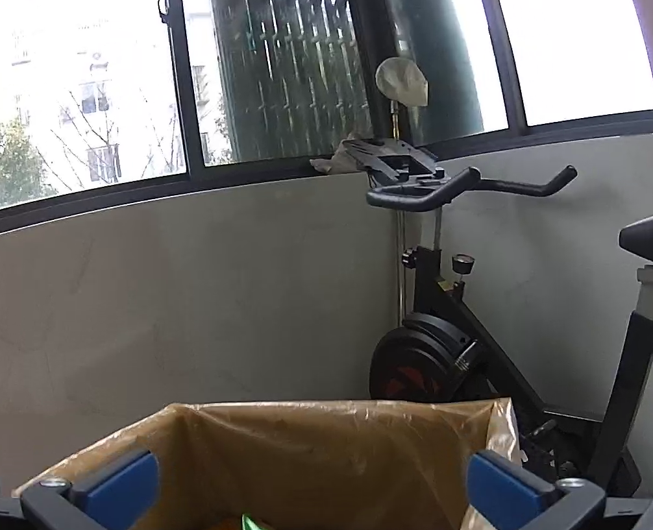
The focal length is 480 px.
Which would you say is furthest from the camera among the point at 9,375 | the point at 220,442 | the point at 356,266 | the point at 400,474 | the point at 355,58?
the point at 355,58

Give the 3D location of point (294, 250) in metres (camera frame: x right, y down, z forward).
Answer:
(-0.095, -0.043, 1.449)

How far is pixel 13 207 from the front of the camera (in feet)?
3.75

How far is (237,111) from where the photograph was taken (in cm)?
155.9

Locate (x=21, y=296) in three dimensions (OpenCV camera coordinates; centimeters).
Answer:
(-75.7, 5.5, 104.0)

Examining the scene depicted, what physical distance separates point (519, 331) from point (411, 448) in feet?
3.67

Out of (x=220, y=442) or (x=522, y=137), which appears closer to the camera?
(x=220, y=442)

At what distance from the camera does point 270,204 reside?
4.626ft

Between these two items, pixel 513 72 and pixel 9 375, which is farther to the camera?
pixel 513 72

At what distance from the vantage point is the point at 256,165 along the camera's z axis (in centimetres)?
150.2

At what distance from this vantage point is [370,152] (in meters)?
1.23

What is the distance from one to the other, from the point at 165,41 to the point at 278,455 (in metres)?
1.44

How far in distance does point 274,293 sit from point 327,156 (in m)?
0.56

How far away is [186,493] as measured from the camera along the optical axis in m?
0.39

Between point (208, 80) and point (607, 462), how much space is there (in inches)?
60.87

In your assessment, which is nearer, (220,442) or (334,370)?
(220,442)

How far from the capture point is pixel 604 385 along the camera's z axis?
106.9 centimetres

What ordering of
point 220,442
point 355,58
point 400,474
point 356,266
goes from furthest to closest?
point 355,58 > point 356,266 > point 220,442 > point 400,474

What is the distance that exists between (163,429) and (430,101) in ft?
5.08

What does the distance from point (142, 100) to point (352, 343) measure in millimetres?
1017

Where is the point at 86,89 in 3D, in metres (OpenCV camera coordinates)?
(-0.708, -0.551, 1.273)

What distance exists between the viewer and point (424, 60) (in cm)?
165.0

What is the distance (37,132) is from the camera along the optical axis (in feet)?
3.94
